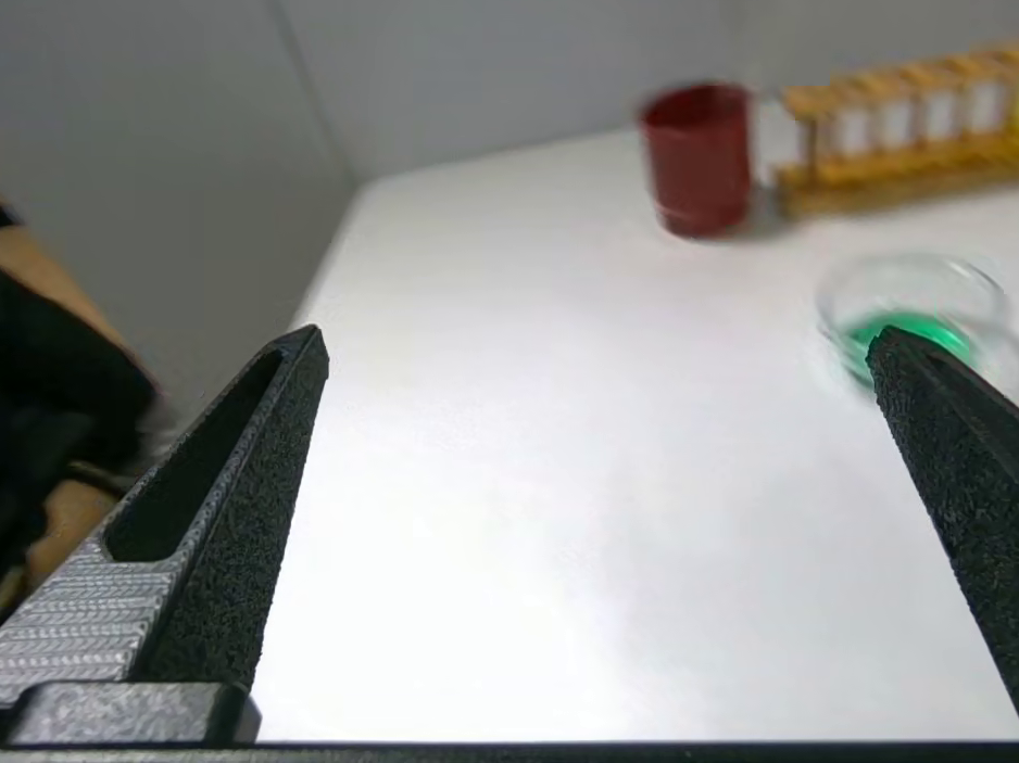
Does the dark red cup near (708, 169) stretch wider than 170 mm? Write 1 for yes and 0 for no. 0
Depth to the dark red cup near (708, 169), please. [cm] 48.3 cm
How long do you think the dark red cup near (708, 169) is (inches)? 4.4 in
